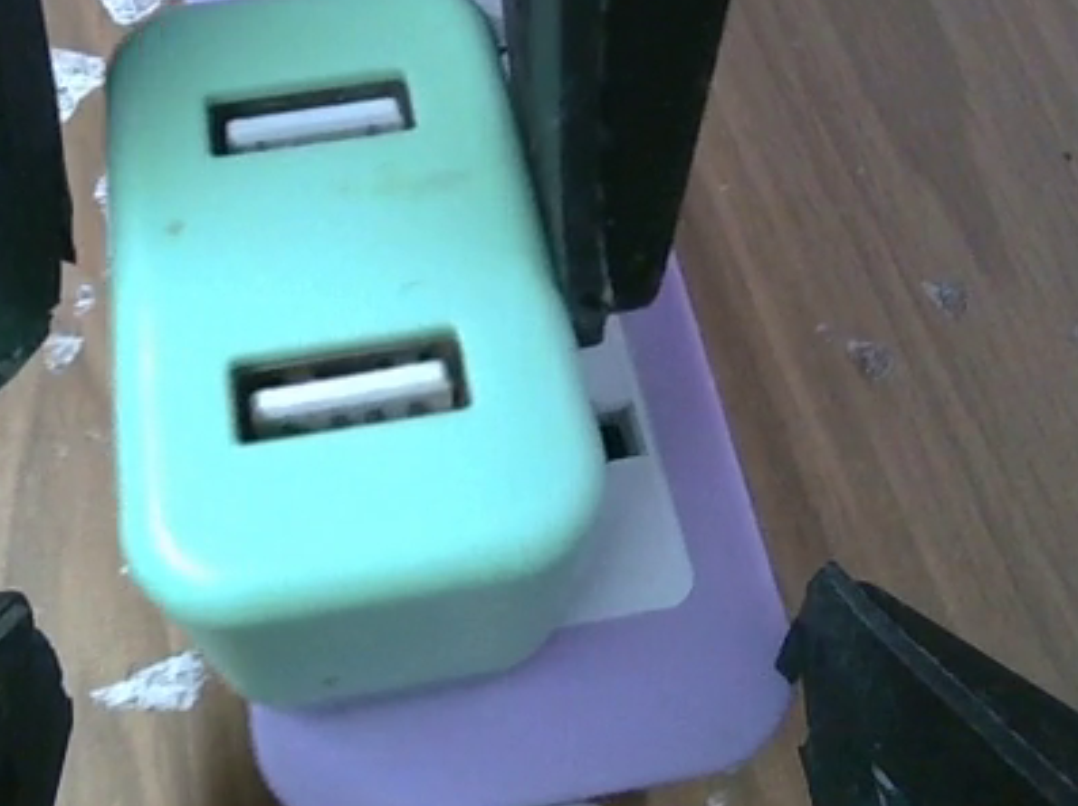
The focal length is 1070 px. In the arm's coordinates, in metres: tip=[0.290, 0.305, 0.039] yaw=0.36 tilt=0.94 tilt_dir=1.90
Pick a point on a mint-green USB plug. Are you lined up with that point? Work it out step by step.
Mint-green USB plug: at (362, 446)
Going straight down, the gripper lands at: (430, 651)
Offset right in the picture ≈ -0.006 m
Offset up in the picture ≈ 0.002 m
Picture right, in the arm's axes = (cos(yaw), sin(yaw)) = (cos(0.36), sin(0.36)) = (0.936, 0.352)
Picture up, in the arm's axes = (-sin(yaw), cos(yaw)) = (-0.352, 0.936)
Move = offset right × picture right + offset up × picture up = -0.006 × (0.936, 0.352) + 0.002 × (-0.352, 0.936) = (-0.006, 0.000) m
Goal = tip + move = (0.290, 0.305) + (-0.006, 0.000) = (0.284, 0.305) m
Length of the move = √((-0.006)² + 0.000²) = 0.006 m
Lined up (within 0.02 m)? 0.006 < 0.02, so yes
